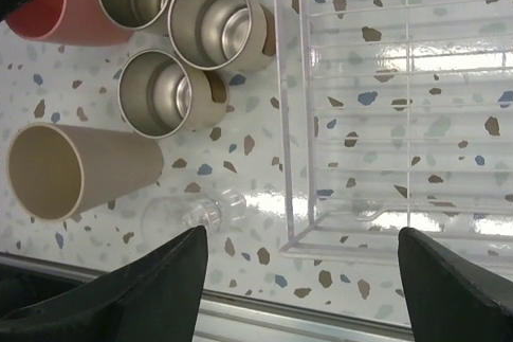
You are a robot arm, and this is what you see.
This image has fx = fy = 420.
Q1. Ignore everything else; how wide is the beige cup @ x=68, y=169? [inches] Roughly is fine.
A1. 3 inches

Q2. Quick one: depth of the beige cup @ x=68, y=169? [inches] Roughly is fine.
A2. 16 inches

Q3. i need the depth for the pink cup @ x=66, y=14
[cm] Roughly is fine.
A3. 35 centimetres

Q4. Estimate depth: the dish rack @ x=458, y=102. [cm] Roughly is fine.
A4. 37 centimetres

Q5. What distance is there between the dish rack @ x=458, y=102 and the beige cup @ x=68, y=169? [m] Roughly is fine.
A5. 0.38 metres

